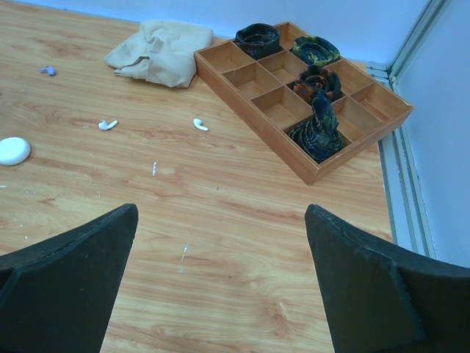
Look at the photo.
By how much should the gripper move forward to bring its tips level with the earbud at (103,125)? Around 0.303 meters forward.
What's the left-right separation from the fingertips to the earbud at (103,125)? Estimate: 0.218 meters left.
